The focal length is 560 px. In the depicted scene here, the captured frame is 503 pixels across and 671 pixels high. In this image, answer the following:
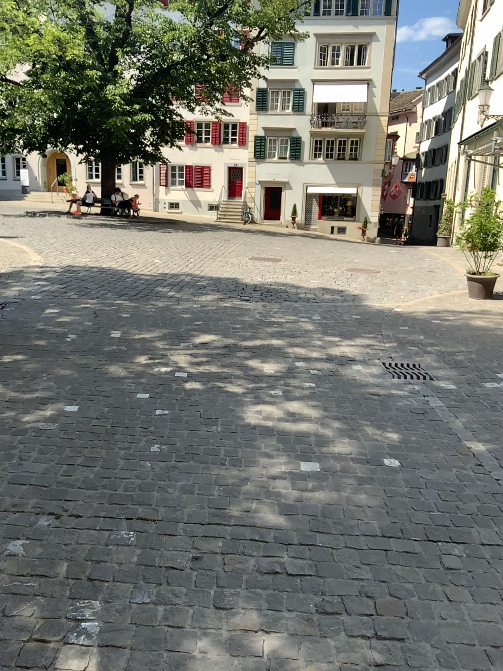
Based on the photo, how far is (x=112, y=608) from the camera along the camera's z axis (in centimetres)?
191

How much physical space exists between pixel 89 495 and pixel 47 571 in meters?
0.55

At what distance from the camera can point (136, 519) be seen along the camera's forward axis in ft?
8.04

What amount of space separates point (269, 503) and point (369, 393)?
1.96m

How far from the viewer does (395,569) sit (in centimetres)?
222

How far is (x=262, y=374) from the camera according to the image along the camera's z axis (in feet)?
15.4

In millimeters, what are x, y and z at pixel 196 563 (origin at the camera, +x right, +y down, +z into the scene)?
(-219, 896, 2180)

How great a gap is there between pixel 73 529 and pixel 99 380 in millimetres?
1987

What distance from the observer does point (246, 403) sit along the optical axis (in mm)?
4004

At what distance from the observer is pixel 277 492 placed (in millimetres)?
2764

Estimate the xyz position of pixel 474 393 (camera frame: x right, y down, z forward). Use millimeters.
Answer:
(1772, 477, 4473)

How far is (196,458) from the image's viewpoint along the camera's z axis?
3.08m

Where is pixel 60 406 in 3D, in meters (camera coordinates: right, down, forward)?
(-1.26, 0.48, 3.67)

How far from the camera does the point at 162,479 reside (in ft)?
9.23

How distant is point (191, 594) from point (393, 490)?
1.28 m

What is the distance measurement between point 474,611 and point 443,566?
0.80 feet

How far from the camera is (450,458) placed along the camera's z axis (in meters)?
3.28

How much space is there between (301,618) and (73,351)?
11.6 ft
